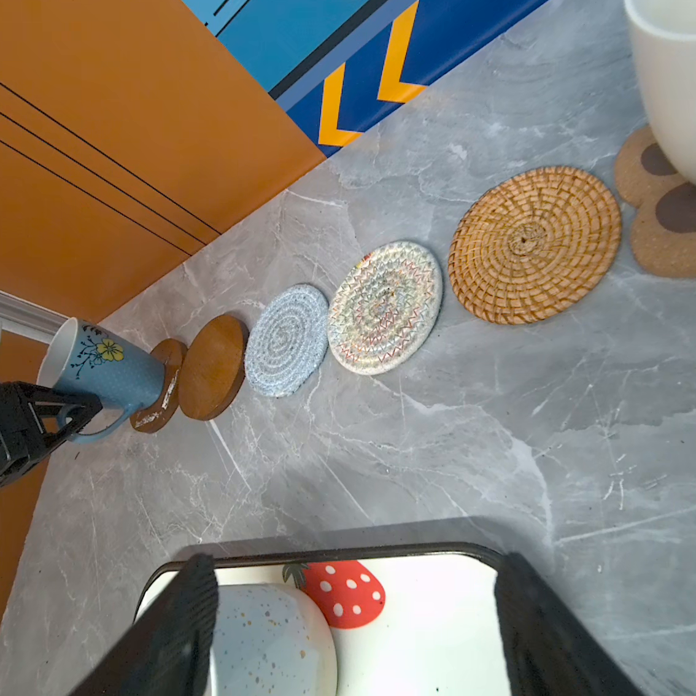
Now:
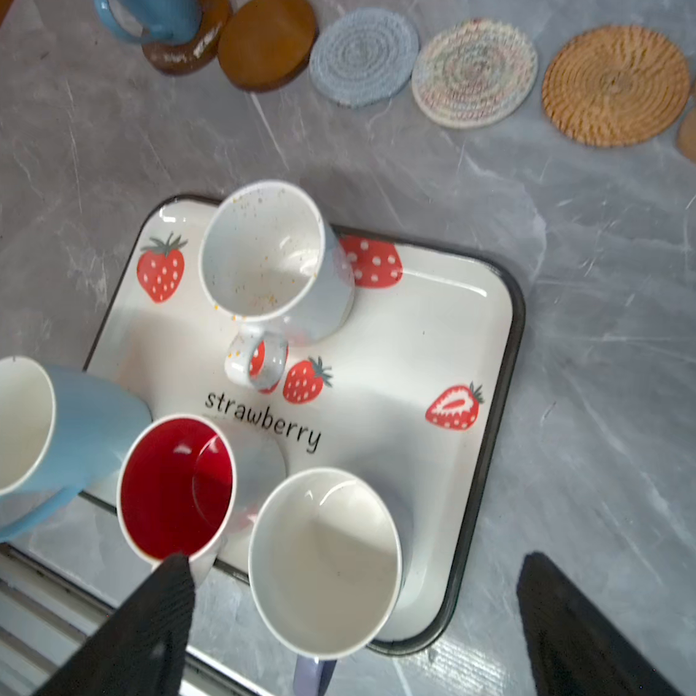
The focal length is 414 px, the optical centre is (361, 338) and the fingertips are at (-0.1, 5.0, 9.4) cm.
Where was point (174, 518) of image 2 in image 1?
out of view
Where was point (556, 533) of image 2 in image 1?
out of view
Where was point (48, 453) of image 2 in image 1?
out of view
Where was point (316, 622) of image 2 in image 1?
out of view
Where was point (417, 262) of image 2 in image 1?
[393, 572]
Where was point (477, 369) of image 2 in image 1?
out of view
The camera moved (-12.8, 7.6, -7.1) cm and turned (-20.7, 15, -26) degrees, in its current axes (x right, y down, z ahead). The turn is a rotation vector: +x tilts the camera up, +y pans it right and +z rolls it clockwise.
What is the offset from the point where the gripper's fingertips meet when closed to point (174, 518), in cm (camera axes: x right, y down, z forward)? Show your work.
Same point in image 1: out of view, so can't triangulate
Estimated depth ≈ 29.8 cm
Right of the camera ≈ -13.4 cm
Down from the camera ≈ 12.1 cm
Offset = (right, down, depth) − fingertips = (-13.4, 12.1, 29.8) − (-0.1, 5.0, 9.4) = (-13.3, 7.1, 20.4) cm
If I closed now, would that point be between the fingertips? no
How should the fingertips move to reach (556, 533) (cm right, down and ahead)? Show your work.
Same point in image 1: out of view, so can't triangulate
Estimated depth ≈ 27.6 cm
Right of the camera ≈ 13.0 cm
Down from the camera ≈ 12.2 cm
Offset = (right, down, depth) − fingertips = (13.0, 12.2, 27.6) − (-0.1, 5.0, 9.4) = (13.1, 7.2, 18.2) cm
If I closed now, would that point be between the fingertips? no
